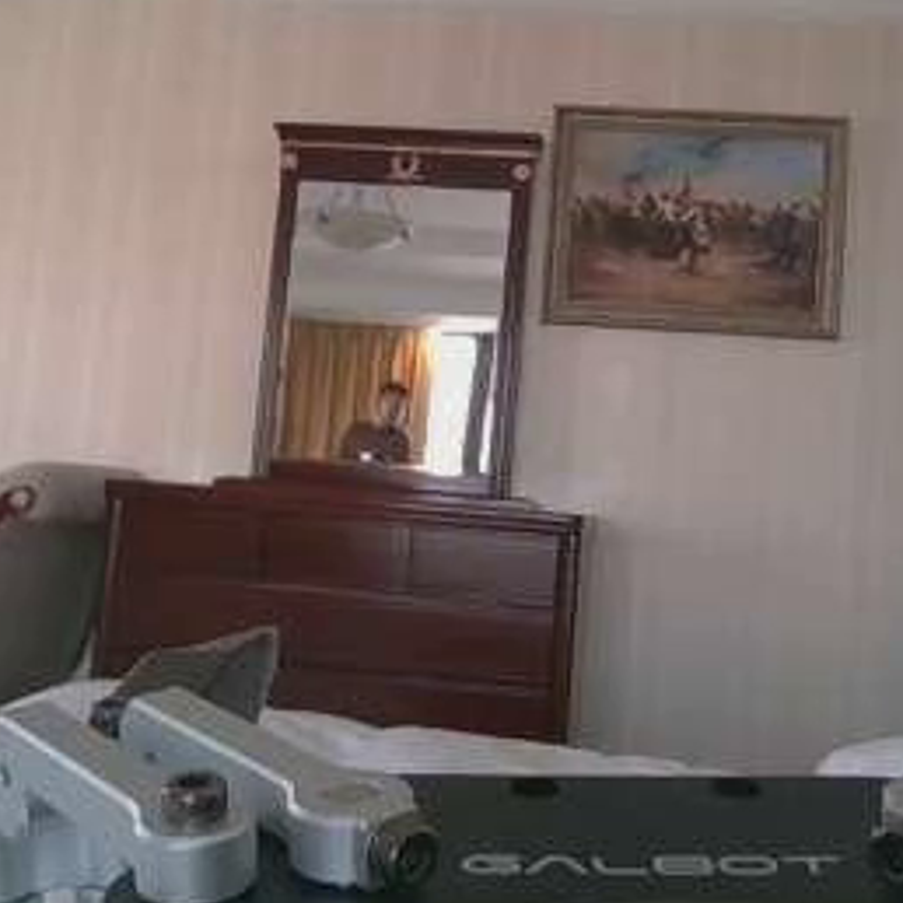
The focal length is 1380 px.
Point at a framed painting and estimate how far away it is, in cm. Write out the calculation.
Location: (698, 218)
Edge pixels: (552, 216), (843, 229)
Apparent span = √((843 - 552)² + (229 - 216)²) = 291 px
True span ≈ 79.8 cm
Depth = focal length · true span / apparent span = 1380 · 79.8 / 291 = 378.4 cm
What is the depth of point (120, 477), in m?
3.372
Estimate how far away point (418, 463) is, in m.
3.745
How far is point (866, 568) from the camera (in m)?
3.632
